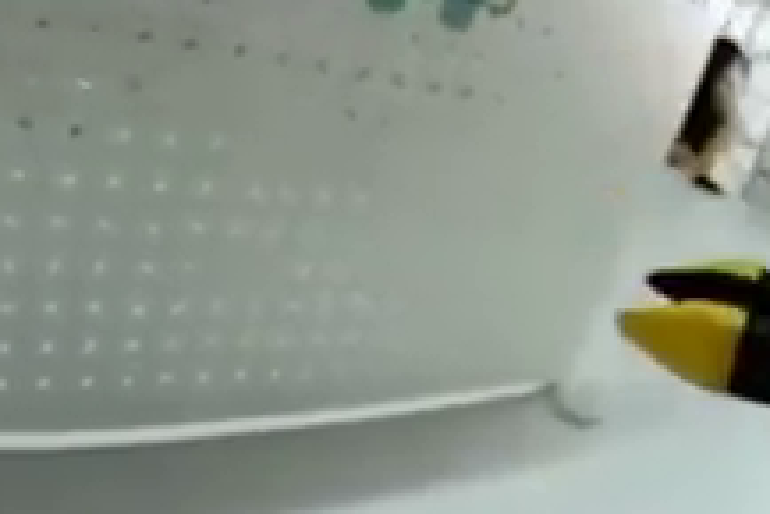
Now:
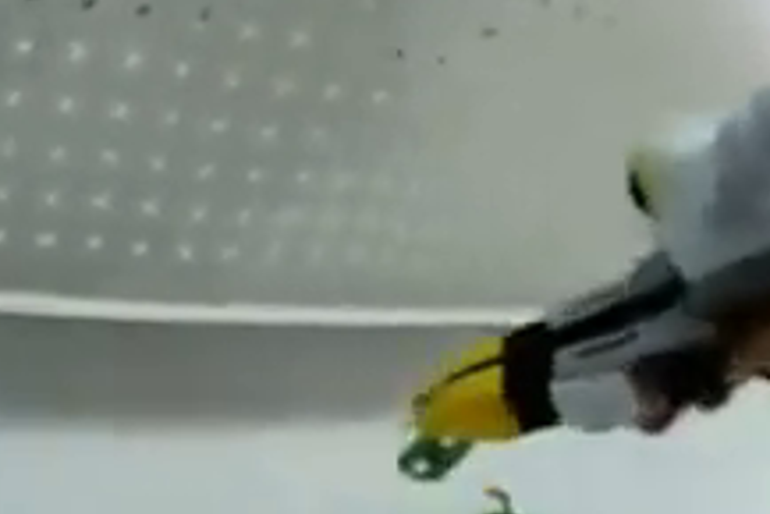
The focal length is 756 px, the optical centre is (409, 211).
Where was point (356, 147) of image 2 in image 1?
[187, 273]
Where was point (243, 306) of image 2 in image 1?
[108, 429]
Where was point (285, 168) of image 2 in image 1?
[124, 299]
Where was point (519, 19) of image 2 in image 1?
[327, 134]
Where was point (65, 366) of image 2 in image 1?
out of view
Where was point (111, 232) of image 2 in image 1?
out of view
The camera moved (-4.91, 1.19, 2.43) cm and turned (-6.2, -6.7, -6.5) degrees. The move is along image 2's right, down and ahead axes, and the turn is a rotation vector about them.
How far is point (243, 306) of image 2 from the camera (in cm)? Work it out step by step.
Same point in image 1: (108, 429)
Lens distortion: too large to triangulate
Depth ~ 43.9 cm
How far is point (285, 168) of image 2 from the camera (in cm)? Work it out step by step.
Same point in image 1: (124, 299)
Lens distortion: too large to triangulate
Depth ~ 39.4 cm
